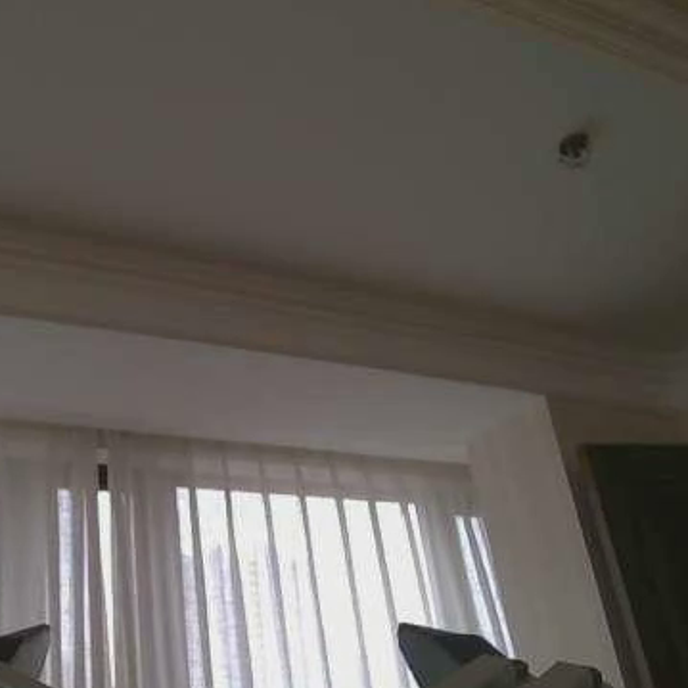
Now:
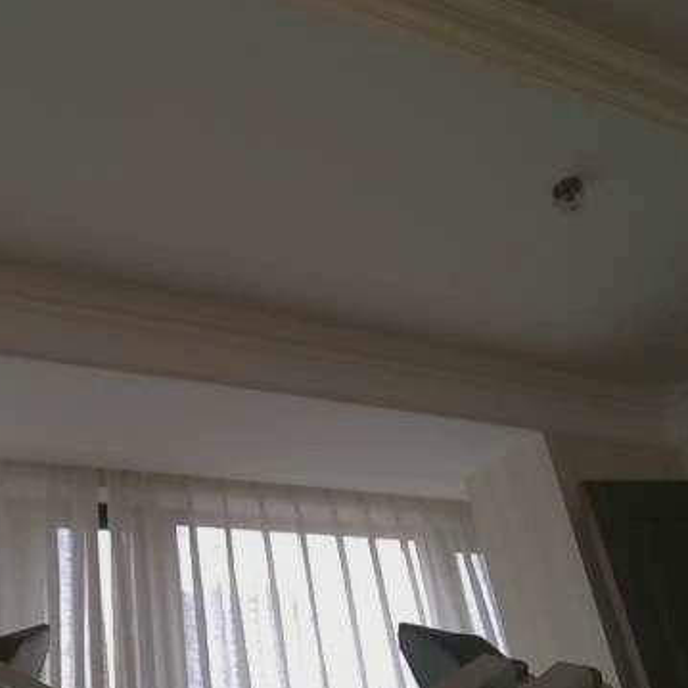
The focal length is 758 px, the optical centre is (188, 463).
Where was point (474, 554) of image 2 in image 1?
[473, 518]
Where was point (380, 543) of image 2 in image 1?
[380, 506]
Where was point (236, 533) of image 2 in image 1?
[236, 495]
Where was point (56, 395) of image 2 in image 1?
[54, 356]
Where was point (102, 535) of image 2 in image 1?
[102, 497]
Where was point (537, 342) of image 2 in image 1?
[541, 305]
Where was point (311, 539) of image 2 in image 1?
[311, 502]
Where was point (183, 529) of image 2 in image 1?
[182, 491]
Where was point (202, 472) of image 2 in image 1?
[202, 435]
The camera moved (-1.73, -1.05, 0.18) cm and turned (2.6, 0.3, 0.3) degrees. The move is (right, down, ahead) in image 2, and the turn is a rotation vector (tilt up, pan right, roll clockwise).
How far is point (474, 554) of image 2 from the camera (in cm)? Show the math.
Same point in image 1: (473, 518)
Lens distortion: small
Without the rotation = (473, 518) rotated by (-2.6, -0.3, -0.3) degrees = (470, 551)
Parallax in x = 470 − 474 = -4 px, too small to triangulate
Depth ≈ 343.7 cm
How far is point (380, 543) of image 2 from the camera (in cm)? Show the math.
Same point in image 1: (380, 506)
Lens distortion: small
Without the rotation = (380, 506) rotated by (-2.6, -0.3, -0.3) degrees = (377, 540)
Parallax in x = 377 − 380 = -3 px, too small to triangulate
Depth ≈ 328.7 cm
